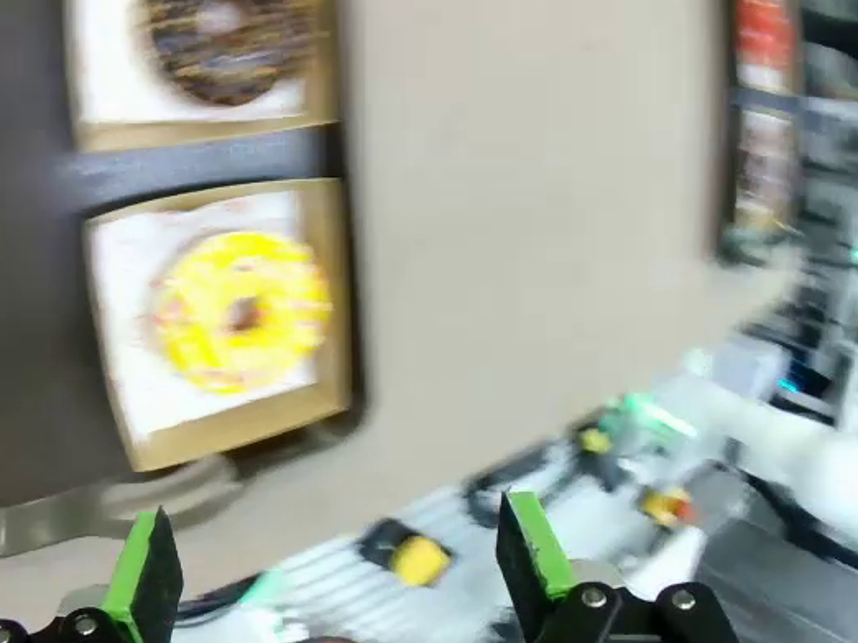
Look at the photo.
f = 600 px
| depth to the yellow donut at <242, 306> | 32.5 cm |
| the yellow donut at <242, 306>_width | 9.9 cm |
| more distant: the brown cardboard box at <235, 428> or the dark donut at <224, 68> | The brown cardboard box |
